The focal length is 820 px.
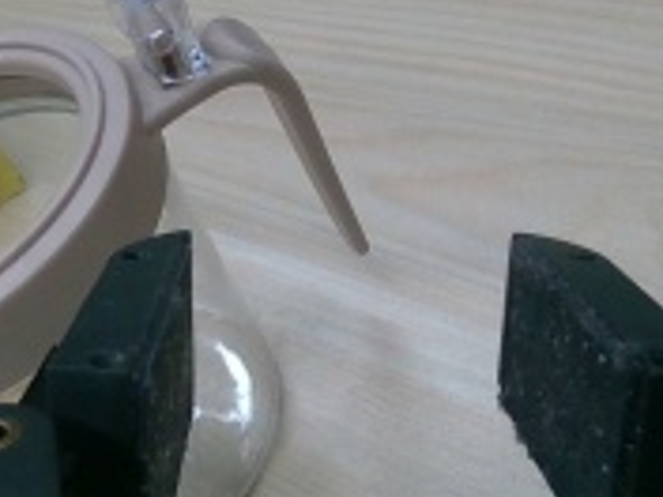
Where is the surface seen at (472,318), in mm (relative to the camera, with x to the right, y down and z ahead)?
(35, 17, 206)

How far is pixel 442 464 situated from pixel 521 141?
10.1cm

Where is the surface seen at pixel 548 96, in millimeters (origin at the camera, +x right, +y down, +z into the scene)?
(64, -46, 248)

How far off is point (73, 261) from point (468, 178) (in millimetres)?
140

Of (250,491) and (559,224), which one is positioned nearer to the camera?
(250,491)

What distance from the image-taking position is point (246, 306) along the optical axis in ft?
0.729

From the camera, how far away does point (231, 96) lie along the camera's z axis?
0.284 m

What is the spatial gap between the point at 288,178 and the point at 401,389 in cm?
8.3

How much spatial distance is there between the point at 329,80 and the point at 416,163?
0.171 ft

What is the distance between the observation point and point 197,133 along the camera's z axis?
0.903ft

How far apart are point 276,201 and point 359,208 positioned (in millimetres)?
26

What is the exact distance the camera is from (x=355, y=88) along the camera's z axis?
271 mm

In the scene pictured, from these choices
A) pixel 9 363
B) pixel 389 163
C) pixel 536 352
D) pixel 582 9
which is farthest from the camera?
pixel 582 9

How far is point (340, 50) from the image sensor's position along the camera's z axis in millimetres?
286

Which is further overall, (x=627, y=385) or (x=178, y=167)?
(x=178, y=167)

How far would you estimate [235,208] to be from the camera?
24.9 cm

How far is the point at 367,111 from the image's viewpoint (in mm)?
263

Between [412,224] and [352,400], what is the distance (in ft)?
0.184

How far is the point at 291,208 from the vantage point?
0.799 ft

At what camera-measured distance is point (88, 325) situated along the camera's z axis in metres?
0.078

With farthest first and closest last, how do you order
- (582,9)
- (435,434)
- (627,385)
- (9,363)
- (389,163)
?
(582,9) > (389,163) > (435,434) > (9,363) > (627,385)

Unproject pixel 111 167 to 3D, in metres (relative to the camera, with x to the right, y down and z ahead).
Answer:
(-0.034, -0.013, 0.126)

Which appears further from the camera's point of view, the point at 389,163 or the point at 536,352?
the point at 389,163
